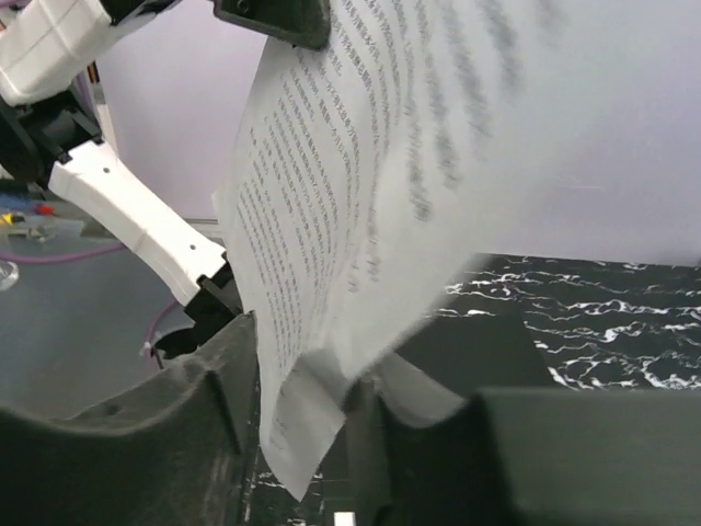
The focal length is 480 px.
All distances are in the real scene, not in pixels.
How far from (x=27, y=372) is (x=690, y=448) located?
2.250ft

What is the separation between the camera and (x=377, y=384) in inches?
3.57

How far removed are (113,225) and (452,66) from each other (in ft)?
1.513

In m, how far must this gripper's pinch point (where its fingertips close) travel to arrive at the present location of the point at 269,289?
0.074

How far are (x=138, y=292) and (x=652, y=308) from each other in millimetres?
778

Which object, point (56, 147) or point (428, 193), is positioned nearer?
point (428, 193)

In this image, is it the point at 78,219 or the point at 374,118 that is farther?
the point at 78,219

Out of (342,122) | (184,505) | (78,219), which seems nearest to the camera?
(184,505)

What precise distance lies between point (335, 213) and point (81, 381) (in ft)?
1.721

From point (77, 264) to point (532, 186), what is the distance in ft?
2.572

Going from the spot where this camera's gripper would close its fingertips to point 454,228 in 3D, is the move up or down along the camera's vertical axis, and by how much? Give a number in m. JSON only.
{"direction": "up", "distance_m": 0.027}

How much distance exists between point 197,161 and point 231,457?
2.363 feet

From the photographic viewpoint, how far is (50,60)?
385 mm

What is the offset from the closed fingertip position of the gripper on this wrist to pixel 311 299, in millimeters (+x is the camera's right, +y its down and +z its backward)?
(2, -5, -34)

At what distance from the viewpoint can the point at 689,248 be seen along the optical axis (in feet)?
2.872

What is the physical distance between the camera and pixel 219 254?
51.5 centimetres

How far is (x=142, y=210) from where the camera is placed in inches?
19.15

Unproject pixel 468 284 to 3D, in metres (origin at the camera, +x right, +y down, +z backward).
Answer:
(0.184, 0.034, -0.758)

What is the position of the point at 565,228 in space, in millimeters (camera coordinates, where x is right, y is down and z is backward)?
(374, -60, -851)

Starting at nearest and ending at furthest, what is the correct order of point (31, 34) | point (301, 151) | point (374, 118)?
point (374, 118) → point (301, 151) → point (31, 34)

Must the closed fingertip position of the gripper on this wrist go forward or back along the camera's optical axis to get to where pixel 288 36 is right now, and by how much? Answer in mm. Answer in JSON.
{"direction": "forward", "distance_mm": 54}

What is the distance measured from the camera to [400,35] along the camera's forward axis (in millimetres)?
139

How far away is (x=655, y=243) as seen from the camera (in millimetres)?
869

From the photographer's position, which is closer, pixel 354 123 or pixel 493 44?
pixel 493 44

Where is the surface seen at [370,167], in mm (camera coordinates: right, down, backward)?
(6, -30, -151)

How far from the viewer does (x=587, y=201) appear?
81.5 centimetres

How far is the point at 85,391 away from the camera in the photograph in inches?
21.38
